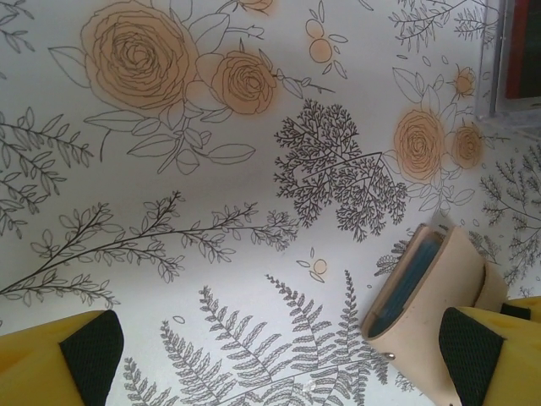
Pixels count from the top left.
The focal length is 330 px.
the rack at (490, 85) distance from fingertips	0.21 m
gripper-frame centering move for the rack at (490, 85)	right by 0.13 m, up by 0.05 m
